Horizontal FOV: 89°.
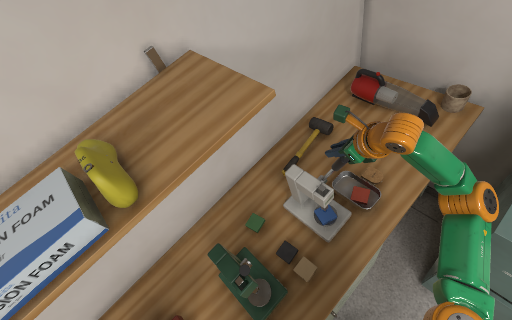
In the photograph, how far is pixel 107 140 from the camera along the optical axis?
568 millimetres

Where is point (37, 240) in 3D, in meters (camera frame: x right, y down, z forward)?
(-0.326, 0.120, 0.387)

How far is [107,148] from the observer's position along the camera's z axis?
1.666 ft

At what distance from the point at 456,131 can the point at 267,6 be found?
0.872m

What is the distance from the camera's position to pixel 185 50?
701mm

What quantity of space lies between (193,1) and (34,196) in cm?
55.2

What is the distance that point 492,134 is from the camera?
46.02 inches

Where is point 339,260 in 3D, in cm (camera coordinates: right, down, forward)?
(28.4, 34.2, 88.4)

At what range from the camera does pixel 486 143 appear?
4.003 ft

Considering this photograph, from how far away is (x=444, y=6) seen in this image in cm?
95.7

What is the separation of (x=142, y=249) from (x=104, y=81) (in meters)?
0.638

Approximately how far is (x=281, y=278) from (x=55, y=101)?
0.822 m

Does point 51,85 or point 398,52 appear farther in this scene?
point 398,52

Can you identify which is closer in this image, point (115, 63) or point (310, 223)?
point (115, 63)

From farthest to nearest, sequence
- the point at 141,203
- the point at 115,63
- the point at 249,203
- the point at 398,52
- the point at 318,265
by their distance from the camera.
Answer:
the point at 398,52 → the point at 249,203 → the point at 318,265 → the point at 115,63 → the point at 141,203

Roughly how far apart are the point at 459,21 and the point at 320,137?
0.653 m

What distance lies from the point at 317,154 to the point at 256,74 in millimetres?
443

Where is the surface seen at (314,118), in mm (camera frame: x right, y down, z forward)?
(267, -189, 1186)

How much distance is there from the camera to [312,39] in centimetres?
104.3

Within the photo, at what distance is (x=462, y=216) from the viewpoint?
17.91 inches

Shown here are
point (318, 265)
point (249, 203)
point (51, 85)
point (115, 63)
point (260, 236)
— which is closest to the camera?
point (51, 85)

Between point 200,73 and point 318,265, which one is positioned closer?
point 200,73

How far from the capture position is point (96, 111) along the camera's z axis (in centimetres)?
62.4
